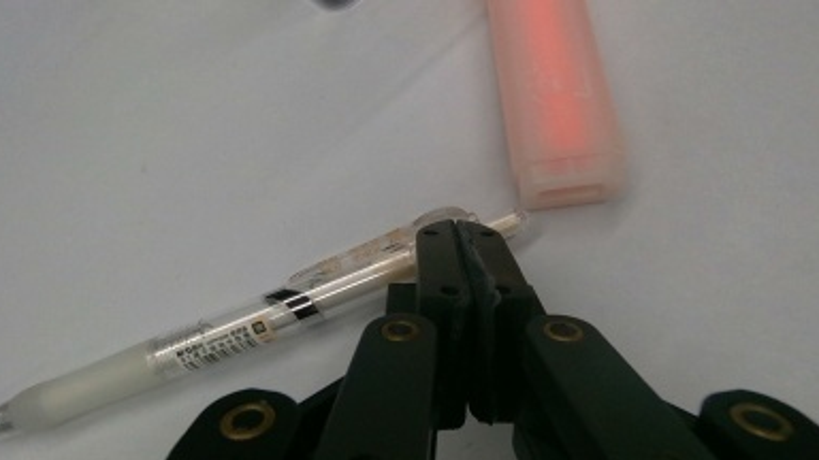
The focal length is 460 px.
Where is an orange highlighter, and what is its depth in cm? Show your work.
Pixel: (555, 101)
Opposite edges: (502, 108), (608, 90)
Size in the image = √((608 − 502)² + (108 − 90)²) = 108 px
True size ≈ 2.6 cm
Distance = focal length × true size ÷ size in the image = 460 × 2.6 ÷ 108 = 11.1 cm
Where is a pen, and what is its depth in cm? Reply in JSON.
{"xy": [248, 324], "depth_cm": 11.5}
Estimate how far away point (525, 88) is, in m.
0.116
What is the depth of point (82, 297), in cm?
13.4
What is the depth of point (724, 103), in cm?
12.1
